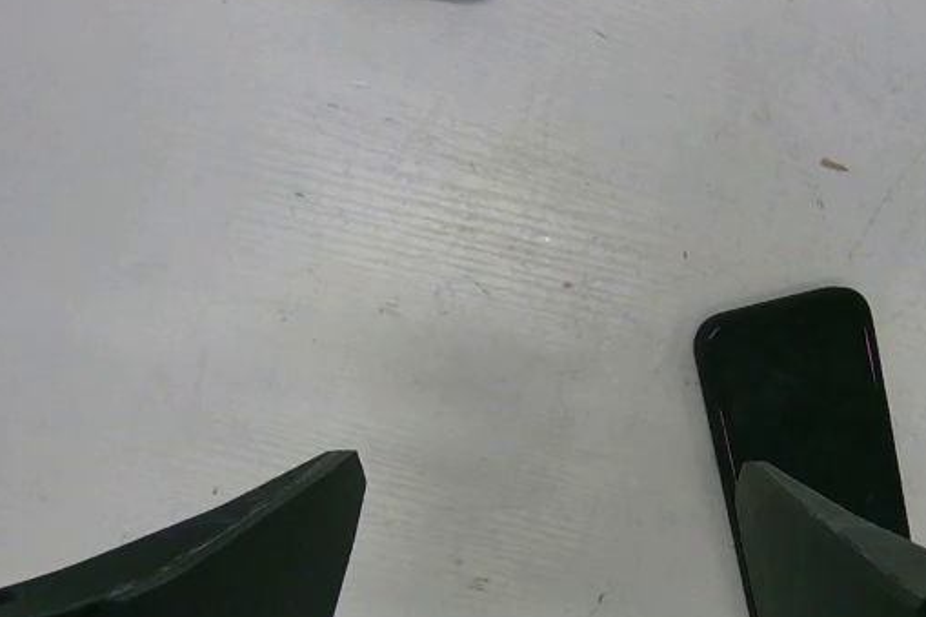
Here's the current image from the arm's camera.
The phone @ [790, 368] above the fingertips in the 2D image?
yes
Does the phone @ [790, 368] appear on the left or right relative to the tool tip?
right
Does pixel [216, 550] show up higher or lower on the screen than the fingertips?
lower
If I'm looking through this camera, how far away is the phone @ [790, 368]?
299 mm
